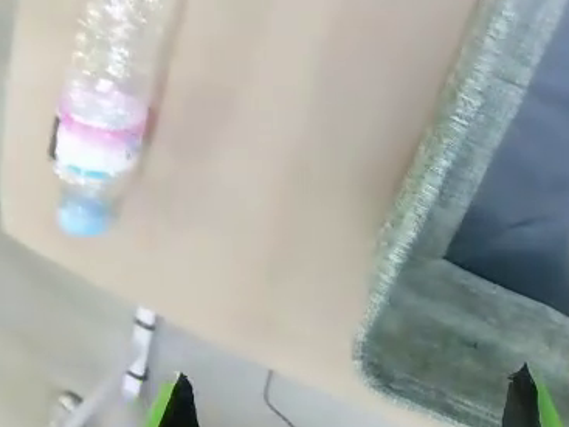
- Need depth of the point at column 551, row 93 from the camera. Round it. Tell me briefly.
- Roughly 10 inches from the viewpoint.
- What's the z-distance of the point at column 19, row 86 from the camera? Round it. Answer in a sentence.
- I'd estimate 14 inches.
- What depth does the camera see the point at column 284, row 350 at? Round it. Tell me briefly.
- 15 inches.
